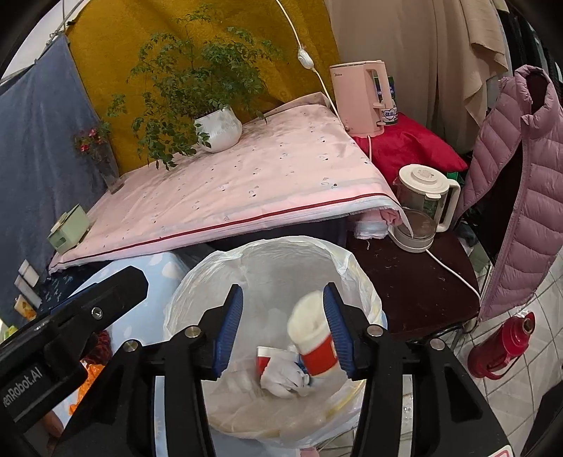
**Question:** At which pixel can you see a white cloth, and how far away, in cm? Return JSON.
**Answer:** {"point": [282, 380], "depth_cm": 29.8}

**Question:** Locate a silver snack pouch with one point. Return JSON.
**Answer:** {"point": null}

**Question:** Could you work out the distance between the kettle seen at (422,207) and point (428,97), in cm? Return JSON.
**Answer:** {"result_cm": 60.0}

